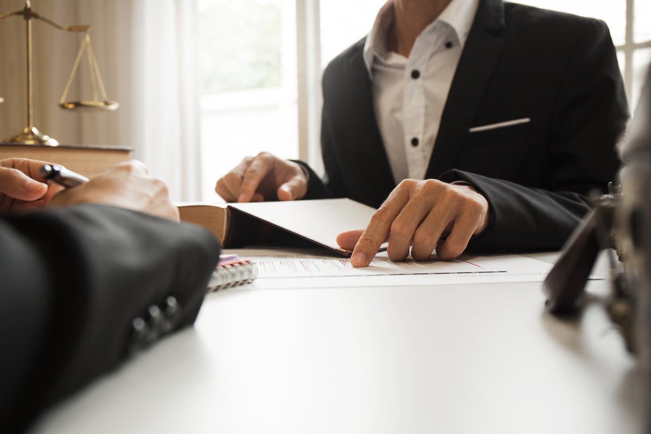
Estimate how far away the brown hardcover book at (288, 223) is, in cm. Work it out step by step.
Edges: (180, 219), (370, 219)
Actual size: about 27.4 cm
Apparent size = 370 - 180 = 190 px
Focal length: about 510 px
Depth = focal length * actual size / apparent size = 510 * 27.4 / 190 = 73.5 cm
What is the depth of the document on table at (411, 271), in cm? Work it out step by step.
Edges: (254, 268), (551, 268)
Actual size: about 31.2 cm
Apparent size = 551 - 254 = 297 px
Depth = focal length * actual size / apparent size = 510 * 31.2 / 297 = 53.6 cm
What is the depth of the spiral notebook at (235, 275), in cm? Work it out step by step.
Edges: (208, 283), (257, 271)
Actual size: about 4.6 cm
Apparent size = sqrt((257 - 208)^2 + (283 - 271)^2) = 50 px
Depth = focal length * actual size / apparent size = 510 * 4.6 / 50 = 46.9 cm
